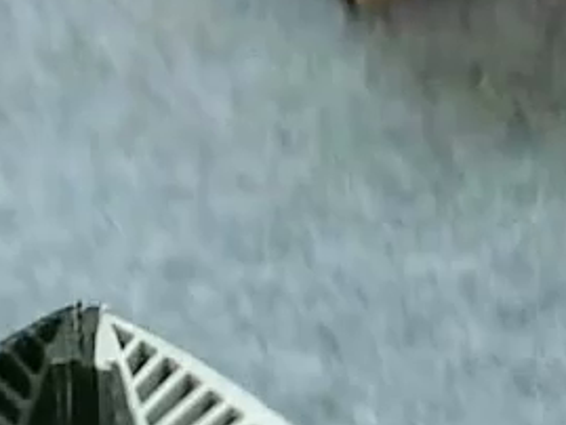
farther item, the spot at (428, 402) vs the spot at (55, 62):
spot at (55, 62)
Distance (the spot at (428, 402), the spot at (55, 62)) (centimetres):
11.5
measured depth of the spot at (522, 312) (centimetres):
18.8
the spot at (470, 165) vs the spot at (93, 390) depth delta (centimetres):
8.1
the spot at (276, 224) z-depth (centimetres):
20.0
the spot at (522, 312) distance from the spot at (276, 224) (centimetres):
5.0
